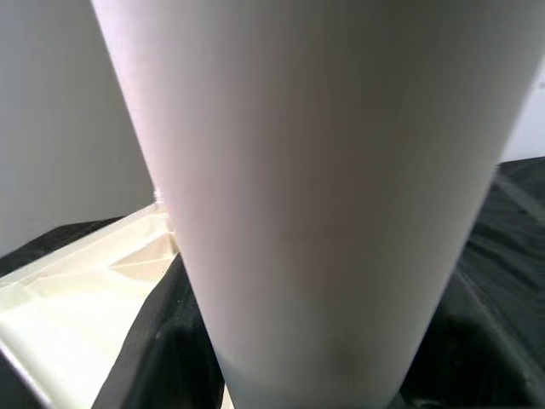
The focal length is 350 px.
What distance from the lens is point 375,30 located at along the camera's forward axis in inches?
1.42

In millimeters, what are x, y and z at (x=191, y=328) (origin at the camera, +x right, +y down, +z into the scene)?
(-14, 22, 60)

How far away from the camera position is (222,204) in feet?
0.159

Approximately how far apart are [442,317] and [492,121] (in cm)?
3.4

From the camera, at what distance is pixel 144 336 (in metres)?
0.059

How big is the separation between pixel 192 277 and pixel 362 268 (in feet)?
0.091

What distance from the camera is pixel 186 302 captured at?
64 mm

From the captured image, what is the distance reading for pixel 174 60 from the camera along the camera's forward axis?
0.040 metres

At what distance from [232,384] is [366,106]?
55 mm

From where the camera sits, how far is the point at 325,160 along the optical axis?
1.69 inches

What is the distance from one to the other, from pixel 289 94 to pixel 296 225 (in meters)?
0.018

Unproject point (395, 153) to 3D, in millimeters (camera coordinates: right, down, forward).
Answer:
(15, -6, 43)

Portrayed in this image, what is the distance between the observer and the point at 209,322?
59 millimetres

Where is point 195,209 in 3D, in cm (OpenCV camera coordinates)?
(-1.2, 0.1, 5.2)

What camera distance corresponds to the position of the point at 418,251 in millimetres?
53

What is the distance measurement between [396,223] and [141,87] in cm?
3.9

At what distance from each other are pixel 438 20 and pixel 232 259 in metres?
0.041

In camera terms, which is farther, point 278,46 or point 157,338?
point 157,338

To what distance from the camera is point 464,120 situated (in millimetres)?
43

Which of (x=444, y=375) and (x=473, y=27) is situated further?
(x=444, y=375)
